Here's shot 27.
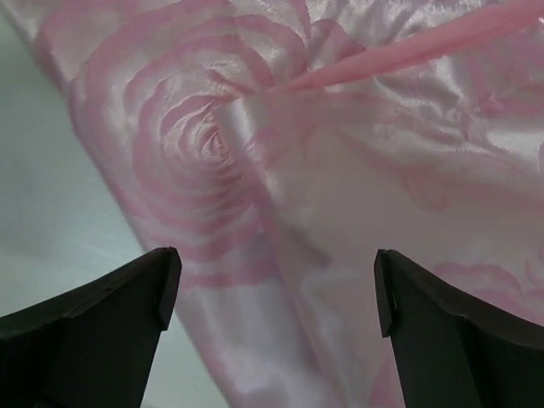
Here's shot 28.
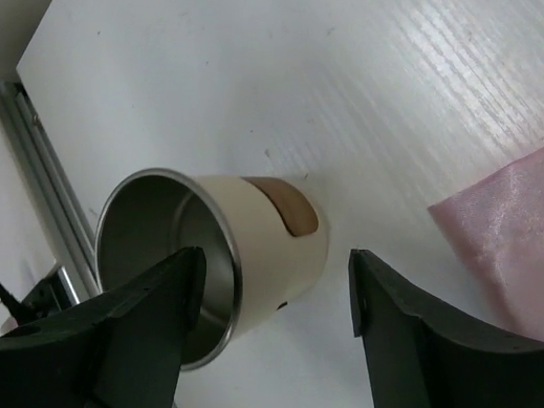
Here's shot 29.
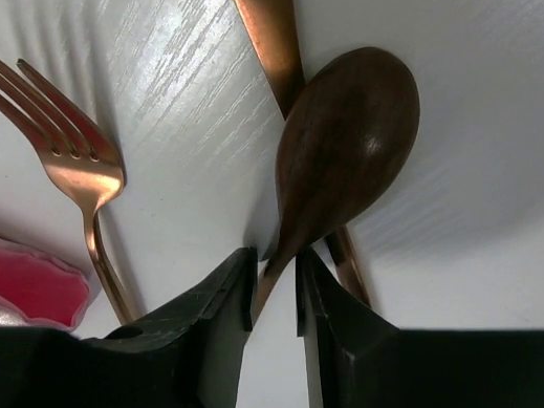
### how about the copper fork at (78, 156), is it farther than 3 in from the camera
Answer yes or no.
yes

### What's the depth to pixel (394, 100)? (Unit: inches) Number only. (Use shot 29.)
3.7

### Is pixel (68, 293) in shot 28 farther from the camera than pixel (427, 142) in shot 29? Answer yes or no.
yes

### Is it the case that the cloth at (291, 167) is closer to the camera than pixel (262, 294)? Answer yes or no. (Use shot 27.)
yes

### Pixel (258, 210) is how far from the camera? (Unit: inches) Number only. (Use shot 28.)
6.3

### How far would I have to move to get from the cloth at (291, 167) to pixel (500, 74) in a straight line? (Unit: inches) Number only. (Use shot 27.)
4.7

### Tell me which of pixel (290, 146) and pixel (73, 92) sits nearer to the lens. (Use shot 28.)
pixel (290, 146)

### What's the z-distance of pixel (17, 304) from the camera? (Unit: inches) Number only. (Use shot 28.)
13.5

